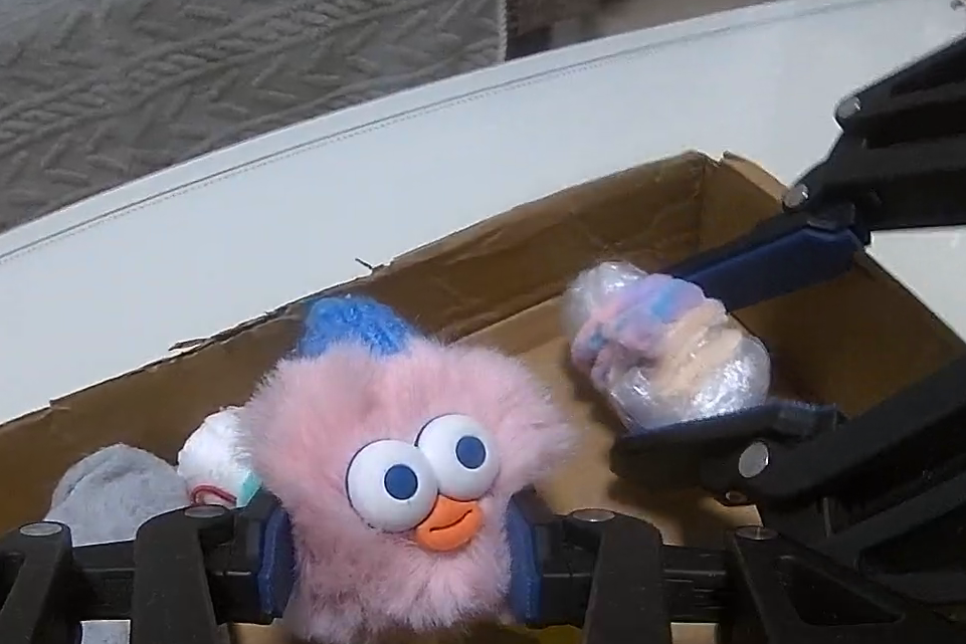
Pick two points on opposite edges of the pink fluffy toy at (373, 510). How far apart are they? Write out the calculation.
Physical size ≈ 6.0 cm
Opposite edges: (320, 642), (442, 345)
Size in the image = sqrt((442 - 320)^2 + (642 - 345)^2) = 321 px
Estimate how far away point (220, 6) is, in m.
0.88
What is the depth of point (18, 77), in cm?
82.0
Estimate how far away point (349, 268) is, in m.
0.26
